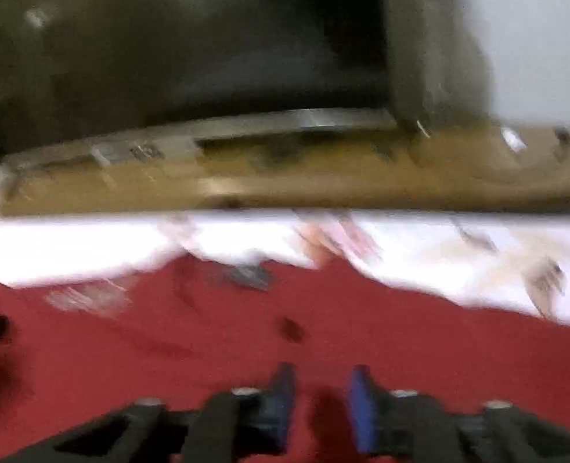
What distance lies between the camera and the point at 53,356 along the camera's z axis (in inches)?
8.75

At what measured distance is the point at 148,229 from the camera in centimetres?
38.8

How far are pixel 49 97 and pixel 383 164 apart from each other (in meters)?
0.820

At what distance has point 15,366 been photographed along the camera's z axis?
0.217 metres

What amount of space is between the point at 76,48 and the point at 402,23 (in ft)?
2.303

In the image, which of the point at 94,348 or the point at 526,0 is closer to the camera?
the point at 94,348

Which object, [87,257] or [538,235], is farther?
[87,257]

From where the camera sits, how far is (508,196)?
56.4 cm

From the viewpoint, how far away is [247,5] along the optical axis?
70.9 centimetres

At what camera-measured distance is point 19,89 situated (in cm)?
94.5

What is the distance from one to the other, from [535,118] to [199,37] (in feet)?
2.487

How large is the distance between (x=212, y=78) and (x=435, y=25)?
441 mm

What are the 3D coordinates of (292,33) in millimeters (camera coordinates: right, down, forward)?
(7, -353, 713)

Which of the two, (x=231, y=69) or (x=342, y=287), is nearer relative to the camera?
(x=342, y=287)

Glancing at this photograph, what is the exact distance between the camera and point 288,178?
70.1 centimetres

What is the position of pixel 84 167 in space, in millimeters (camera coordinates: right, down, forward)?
(-505, -170, 1001)

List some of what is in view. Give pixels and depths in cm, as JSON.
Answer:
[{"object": "sweater", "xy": [479, 372], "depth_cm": 16.6}]

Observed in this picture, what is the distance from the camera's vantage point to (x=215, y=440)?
73 mm
